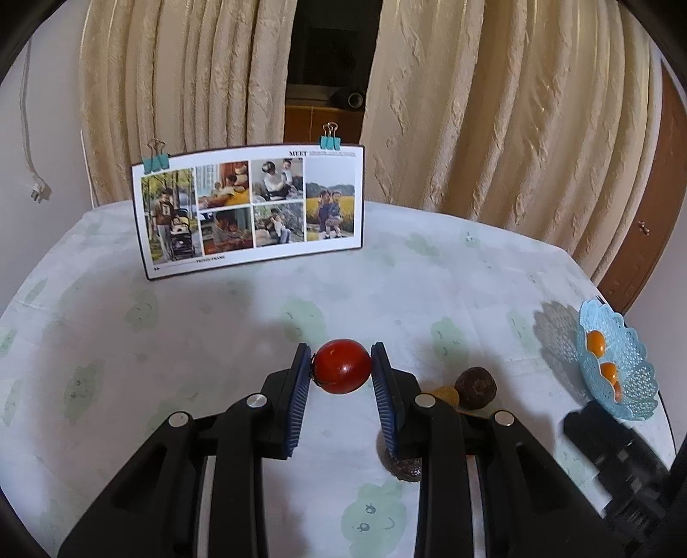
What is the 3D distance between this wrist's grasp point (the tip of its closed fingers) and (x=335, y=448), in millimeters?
94

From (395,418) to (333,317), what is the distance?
198 millimetres

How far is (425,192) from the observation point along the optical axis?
0.592 m

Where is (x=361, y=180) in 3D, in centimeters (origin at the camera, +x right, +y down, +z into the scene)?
(2.7, -13.5, 33.1)

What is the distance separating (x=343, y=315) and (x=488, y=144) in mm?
569

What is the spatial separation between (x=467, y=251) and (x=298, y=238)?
11.13 inches

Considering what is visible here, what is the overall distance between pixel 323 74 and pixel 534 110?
618mm

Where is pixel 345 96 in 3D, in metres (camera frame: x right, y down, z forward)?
(0.011, -0.474, 0.548)

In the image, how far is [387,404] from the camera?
0.079 meters

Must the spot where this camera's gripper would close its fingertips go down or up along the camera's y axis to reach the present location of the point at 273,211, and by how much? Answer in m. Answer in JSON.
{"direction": "up", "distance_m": 0.121}

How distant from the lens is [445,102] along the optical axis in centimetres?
44.7

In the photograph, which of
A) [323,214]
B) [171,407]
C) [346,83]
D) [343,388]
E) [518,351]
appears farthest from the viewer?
[346,83]

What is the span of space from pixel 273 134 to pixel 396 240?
0.384 metres

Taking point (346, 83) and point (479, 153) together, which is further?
point (346, 83)

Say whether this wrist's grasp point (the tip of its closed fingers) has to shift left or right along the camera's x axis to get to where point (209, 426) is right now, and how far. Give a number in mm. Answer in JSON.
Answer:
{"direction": "left", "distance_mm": 41}

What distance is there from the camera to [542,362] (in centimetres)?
24.3

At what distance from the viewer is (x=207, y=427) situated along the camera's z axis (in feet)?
0.216

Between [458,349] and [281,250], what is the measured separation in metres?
0.239

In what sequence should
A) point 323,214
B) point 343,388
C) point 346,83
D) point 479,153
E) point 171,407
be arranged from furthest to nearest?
1. point 346,83
2. point 479,153
3. point 323,214
4. point 171,407
5. point 343,388

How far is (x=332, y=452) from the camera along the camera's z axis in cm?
16.4

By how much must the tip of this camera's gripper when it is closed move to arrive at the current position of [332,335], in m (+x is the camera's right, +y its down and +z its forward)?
(-0.007, 0.015, 0.119)

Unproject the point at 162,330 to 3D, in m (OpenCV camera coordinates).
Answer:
(-0.179, 0.047, 0.219)

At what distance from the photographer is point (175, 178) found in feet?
0.778

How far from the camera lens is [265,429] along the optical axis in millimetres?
67

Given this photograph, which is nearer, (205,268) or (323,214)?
(205,268)

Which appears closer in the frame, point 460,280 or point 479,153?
point 460,280

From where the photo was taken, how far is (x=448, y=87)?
16.71 inches
